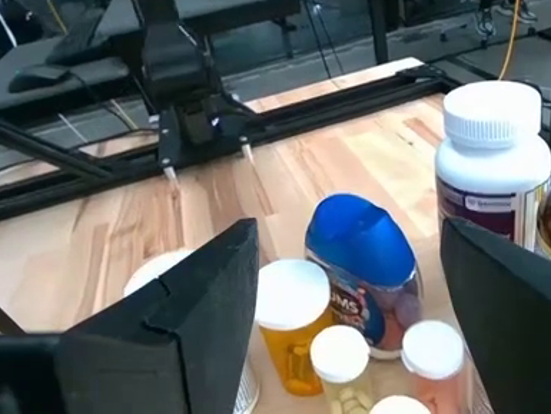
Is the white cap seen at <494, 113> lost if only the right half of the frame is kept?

no

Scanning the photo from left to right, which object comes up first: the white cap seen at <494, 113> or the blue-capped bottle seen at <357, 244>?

the blue-capped bottle

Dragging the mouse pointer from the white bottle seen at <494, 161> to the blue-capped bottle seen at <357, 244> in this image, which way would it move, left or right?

left

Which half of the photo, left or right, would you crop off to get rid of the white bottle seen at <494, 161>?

right

